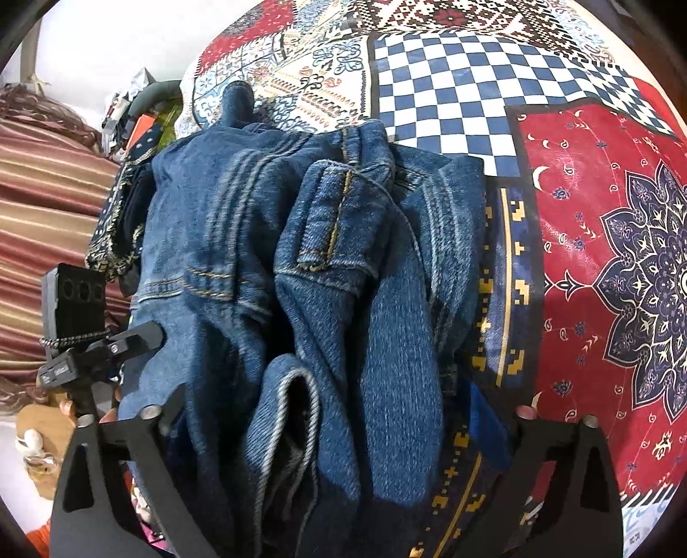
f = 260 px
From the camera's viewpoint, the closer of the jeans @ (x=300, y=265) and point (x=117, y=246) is the jeans @ (x=300, y=265).
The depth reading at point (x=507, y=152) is 103 millimetres.
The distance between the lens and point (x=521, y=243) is 99 millimetres.
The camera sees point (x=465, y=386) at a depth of 96 millimetres.
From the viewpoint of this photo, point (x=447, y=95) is 122 millimetres away.
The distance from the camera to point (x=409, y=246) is 95 millimetres.
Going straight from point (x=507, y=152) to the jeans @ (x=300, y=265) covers 121 millimetres.
